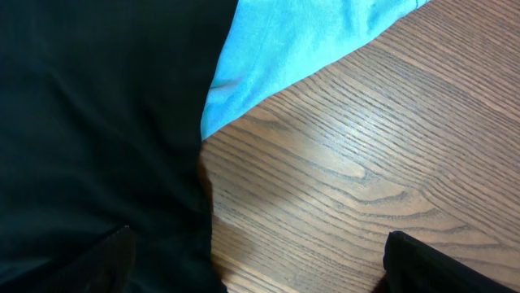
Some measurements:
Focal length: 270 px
forward reach from the gripper tips to the black cloth at (109, 60) (cm):
12.9
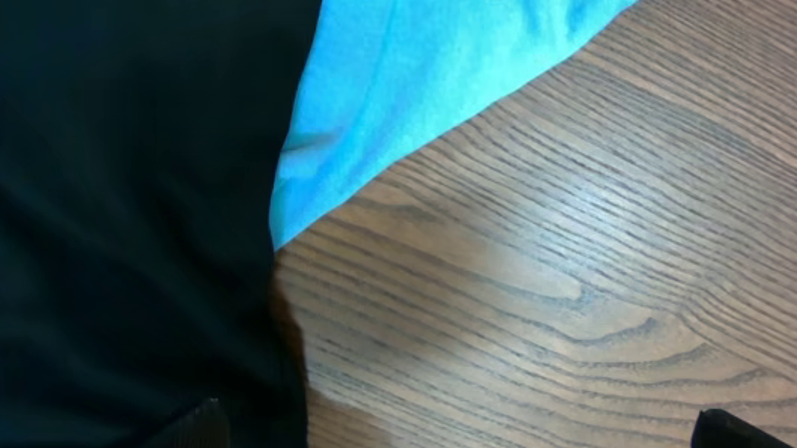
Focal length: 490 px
forward reach from the gripper tips to the black cloth at (140, 71) (cm):
12.4
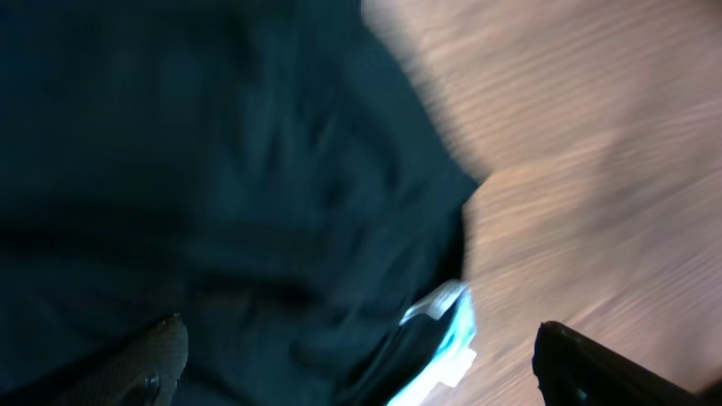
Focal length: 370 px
forward reach from the gripper tips to the black cloth at (237, 190) (cm):
12.8
